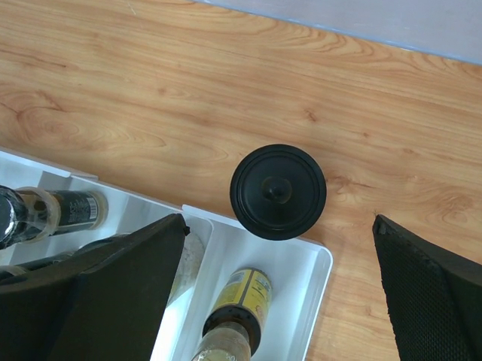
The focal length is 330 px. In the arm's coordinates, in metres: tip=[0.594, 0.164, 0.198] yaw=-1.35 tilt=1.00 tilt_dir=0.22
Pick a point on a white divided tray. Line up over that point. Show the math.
White divided tray: at (294, 261)
Going straight down, the gripper lands at: (279, 220)
Gap right in the picture ≈ 0.012 m
Gap up in the picture ≈ -0.039 m
Picture right, in the arm's axes = (cos(yaw), sin(yaw)) = (cos(-1.35), sin(-1.35)) = (0.219, -0.976)
Picture up, in the arm's axes = (-sin(yaw), cos(yaw)) = (0.976, 0.219)
Move = gap right × picture right + gap up × picture up = 0.012 × (0.219, -0.976) + (-0.039) × (0.976, 0.219) = (-0.035, -0.020) m
Goal = tip + move = (0.594, 0.164) + (-0.035, -0.020) = (0.559, 0.144) m
Length of the move = √((-0.035)² + (-0.020)²) = 0.040 m
Lined up to begin with (within 0.02 m)? 0.040 ≥ 0.02, so no
